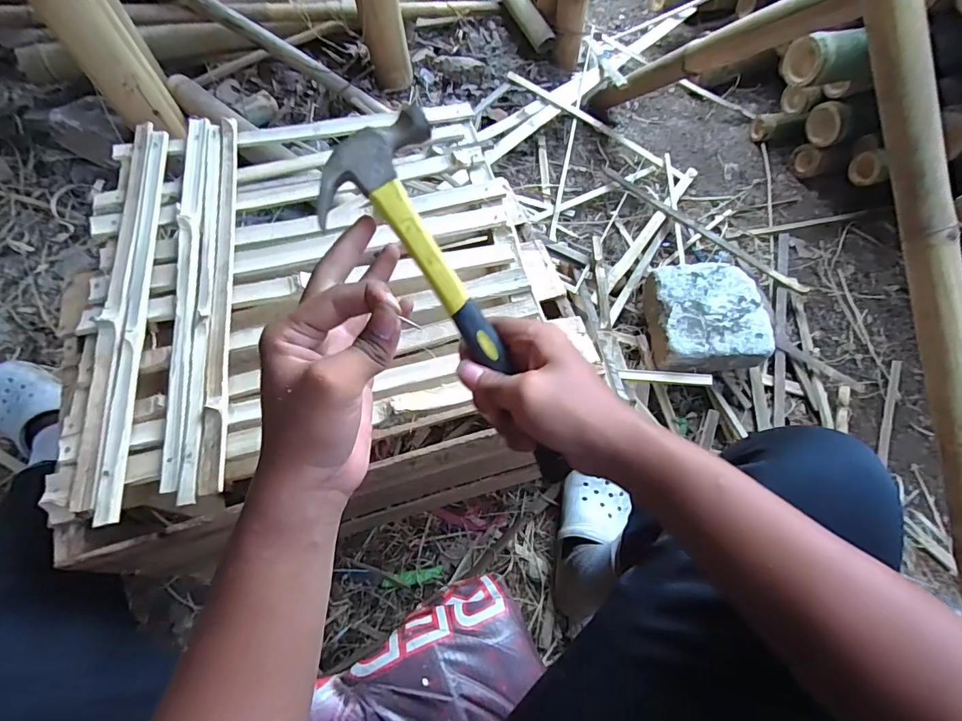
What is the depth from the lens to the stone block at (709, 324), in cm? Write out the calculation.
Edge pixels: (644, 318), (770, 318)
Actual span across the view ~ 24.6 cm
Apparent span = 770 - 644 = 126 px
Focal length ~ 470 px
Depth = focal length * actual span / apparent span = 470 * 24.6 / 126 = 91.8 cm
